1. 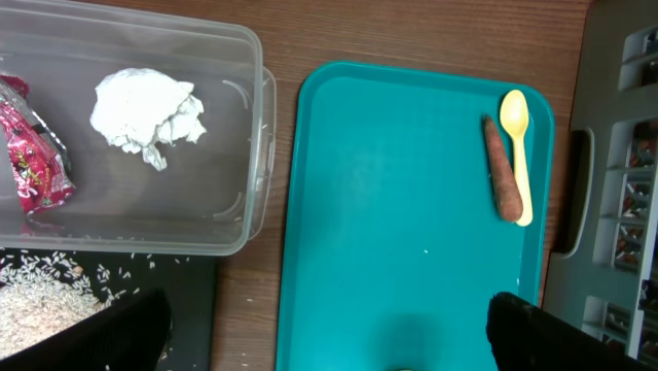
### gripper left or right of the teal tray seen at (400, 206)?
left

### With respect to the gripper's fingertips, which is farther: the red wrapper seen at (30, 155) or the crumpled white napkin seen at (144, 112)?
red wrapper

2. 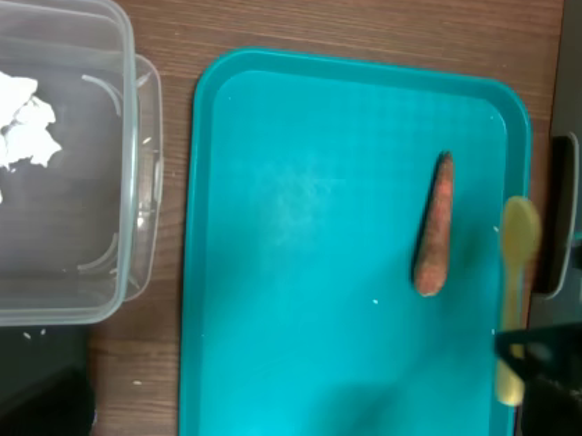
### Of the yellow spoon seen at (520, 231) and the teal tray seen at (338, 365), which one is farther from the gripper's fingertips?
yellow spoon

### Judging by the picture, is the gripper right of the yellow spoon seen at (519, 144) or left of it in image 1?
left

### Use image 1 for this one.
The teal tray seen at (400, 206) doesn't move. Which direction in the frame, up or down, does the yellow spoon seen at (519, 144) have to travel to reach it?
down

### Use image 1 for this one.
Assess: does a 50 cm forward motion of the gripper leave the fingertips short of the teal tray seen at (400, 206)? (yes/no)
no

